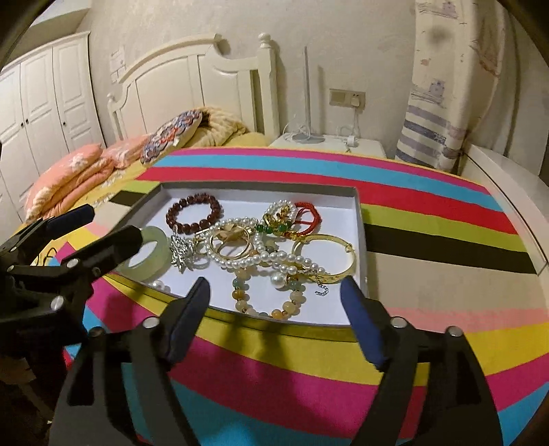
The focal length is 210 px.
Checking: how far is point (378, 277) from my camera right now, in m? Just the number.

0.178

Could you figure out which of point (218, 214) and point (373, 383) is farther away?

point (218, 214)

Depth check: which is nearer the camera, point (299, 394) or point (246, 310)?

point (299, 394)

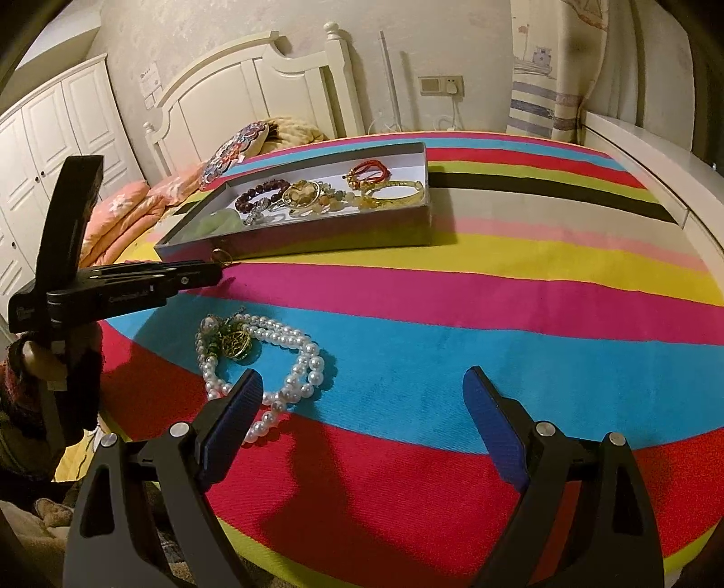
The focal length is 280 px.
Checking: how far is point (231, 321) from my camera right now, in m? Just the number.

0.174

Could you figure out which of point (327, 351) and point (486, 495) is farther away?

point (327, 351)

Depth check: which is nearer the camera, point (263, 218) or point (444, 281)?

point (444, 281)

